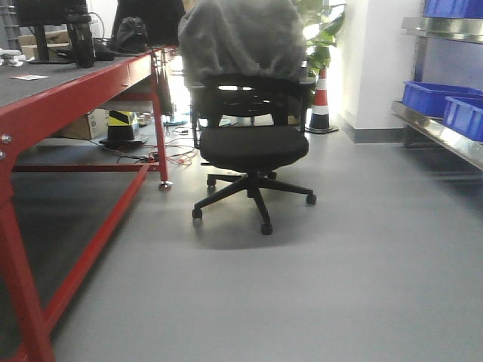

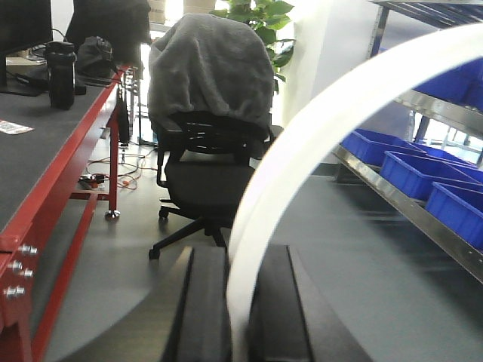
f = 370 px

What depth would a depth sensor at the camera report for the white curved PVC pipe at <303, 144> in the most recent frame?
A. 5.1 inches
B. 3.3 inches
B

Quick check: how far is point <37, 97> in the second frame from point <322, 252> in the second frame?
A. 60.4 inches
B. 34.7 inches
A

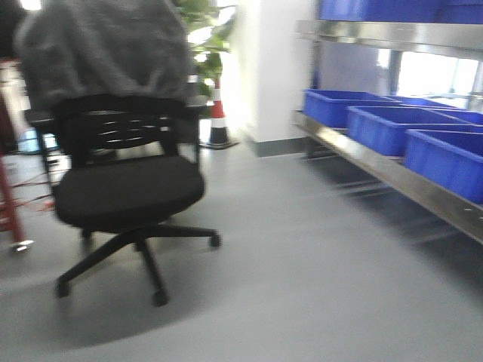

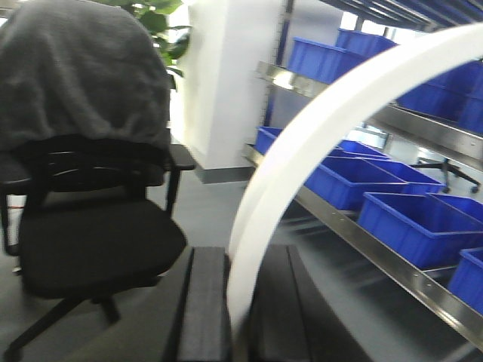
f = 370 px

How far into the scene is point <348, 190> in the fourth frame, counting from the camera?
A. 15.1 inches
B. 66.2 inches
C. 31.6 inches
B

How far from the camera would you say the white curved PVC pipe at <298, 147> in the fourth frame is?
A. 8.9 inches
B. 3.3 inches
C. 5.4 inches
B

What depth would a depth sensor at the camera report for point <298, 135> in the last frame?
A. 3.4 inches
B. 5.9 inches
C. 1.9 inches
A

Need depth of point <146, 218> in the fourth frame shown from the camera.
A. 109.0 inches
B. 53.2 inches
B

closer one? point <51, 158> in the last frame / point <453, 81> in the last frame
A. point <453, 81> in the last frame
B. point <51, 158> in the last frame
B

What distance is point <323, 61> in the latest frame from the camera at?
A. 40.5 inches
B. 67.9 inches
B

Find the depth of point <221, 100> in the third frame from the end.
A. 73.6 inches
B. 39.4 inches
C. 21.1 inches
A

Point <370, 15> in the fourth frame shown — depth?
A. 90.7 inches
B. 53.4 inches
A

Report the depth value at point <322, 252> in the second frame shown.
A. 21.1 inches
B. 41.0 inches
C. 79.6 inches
C

